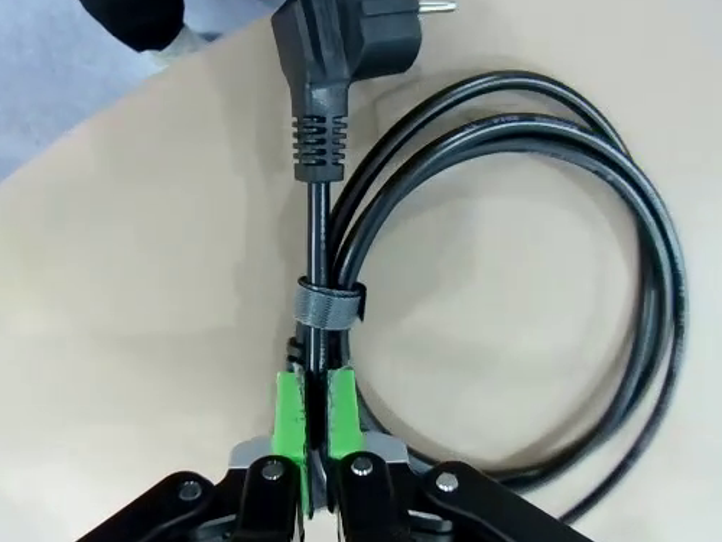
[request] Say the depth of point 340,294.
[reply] 15.3 centimetres from the camera.
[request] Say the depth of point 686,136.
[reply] 18.2 centimetres from the camera.
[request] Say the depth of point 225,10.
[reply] 96.6 centimetres from the camera.
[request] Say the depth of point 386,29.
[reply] 12.9 centimetres from the camera.
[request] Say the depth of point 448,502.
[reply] 9.3 centimetres from the camera.
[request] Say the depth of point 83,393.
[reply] 17.2 centimetres from the camera.
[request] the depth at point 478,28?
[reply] Roughly 16.5 centimetres.
